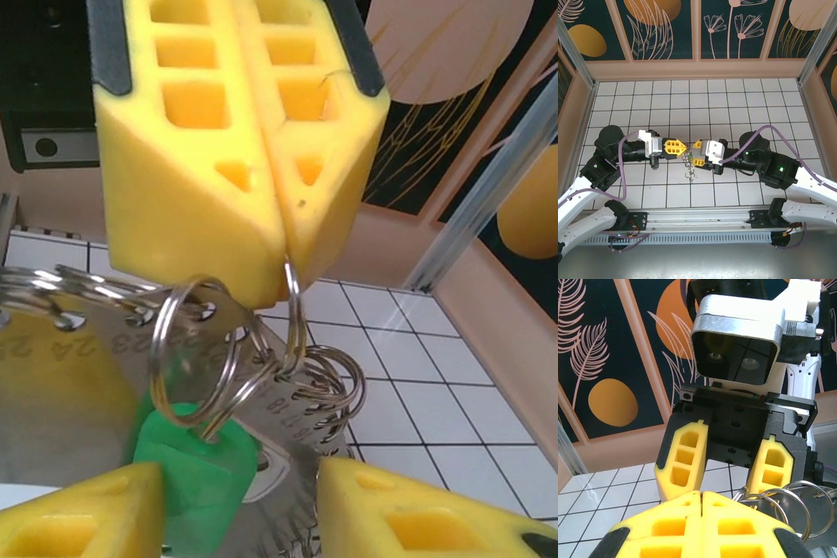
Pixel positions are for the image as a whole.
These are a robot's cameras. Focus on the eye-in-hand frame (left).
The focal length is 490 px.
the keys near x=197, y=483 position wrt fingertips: left: 0.3 inches; up: 0.1 inches; back: 0.1 inches
